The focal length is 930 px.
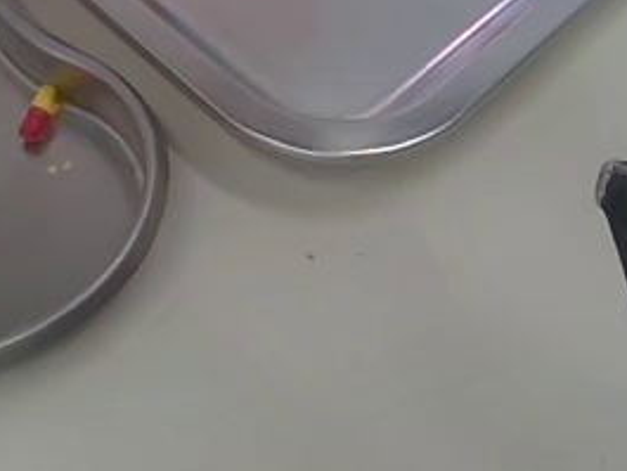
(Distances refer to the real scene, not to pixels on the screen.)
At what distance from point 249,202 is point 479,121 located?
7.4 centimetres

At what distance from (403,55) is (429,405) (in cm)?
11.0

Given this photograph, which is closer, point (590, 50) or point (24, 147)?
point (24, 147)

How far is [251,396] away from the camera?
0.244 metres

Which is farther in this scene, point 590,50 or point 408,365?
point 590,50

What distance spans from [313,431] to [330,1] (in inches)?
5.53

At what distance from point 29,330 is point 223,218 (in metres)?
0.067

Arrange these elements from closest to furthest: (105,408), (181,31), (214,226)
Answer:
(105,408), (214,226), (181,31)

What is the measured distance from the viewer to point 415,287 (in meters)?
0.261

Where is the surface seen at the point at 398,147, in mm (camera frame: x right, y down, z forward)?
(22, -24, 252)

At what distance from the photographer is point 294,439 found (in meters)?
0.240

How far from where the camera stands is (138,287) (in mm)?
255

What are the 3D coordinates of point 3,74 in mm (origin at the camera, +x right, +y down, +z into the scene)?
(-97, -50, 283)

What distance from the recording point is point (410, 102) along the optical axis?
0.287 meters

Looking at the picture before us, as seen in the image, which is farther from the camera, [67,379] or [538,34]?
[538,34]

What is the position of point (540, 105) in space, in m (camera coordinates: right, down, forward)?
(0.068, -0.040, 0.290)

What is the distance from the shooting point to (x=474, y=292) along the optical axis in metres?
0.261

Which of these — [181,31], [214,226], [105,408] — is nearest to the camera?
[105,408]

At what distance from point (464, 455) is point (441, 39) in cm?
12.9

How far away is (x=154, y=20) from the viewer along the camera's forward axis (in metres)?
0.268

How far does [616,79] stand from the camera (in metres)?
0.297

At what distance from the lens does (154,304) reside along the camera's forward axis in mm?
253

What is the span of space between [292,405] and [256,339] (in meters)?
0.019
